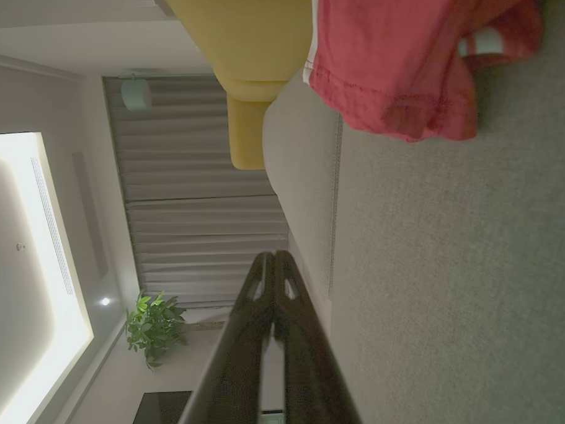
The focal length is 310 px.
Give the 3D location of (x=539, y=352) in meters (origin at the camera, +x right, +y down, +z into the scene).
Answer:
(0.107, 0.058, 0.123)

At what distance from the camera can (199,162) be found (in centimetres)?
372.5

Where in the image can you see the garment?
(400, 63)

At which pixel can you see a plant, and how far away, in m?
(153,326), 3.358 m

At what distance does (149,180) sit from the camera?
3706 millimetres

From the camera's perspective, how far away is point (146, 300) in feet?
11.703

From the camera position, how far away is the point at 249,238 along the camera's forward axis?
404.1 cm

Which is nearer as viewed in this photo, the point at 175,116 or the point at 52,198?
the point at 52,198

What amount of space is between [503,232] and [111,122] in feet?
13.454

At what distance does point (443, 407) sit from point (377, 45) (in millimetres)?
213

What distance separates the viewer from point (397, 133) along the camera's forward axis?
15.3cm

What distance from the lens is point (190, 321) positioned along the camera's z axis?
3.812 meters

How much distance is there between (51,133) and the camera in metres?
2.844

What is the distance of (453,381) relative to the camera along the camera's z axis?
16.9cm

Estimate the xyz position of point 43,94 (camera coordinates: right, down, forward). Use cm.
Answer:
(-218.3, -107.3, 274.2)

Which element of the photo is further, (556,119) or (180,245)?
(180,245)

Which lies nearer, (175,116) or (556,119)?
(556,119)

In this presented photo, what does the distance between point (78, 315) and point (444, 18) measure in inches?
145.77

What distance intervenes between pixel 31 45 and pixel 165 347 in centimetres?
304.3
